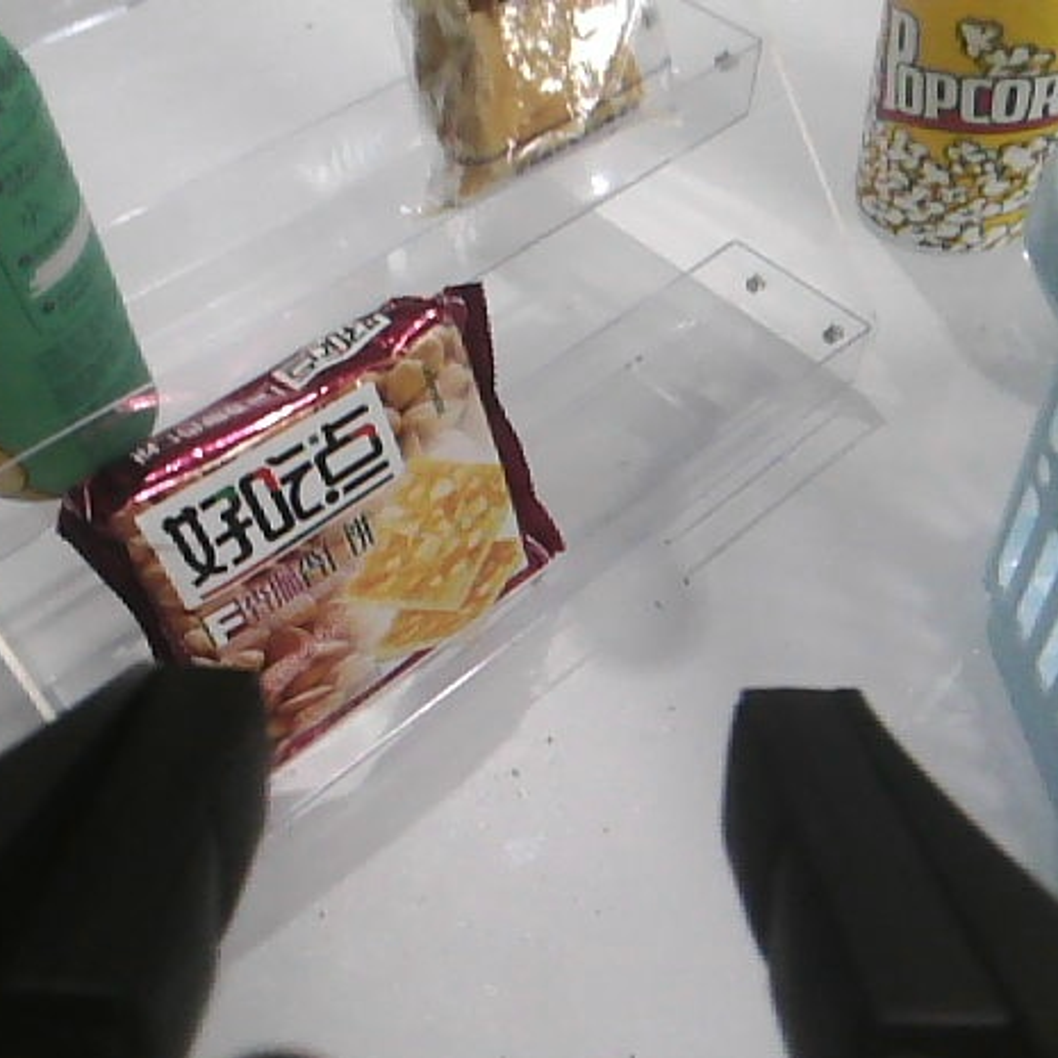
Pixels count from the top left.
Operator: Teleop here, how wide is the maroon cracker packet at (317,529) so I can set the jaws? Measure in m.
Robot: 0.133m.
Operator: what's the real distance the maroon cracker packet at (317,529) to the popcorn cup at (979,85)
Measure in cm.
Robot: 33.9cm.
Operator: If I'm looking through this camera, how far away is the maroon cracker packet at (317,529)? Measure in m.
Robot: 0.340m.
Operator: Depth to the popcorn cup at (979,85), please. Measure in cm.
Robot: 47.0cm.
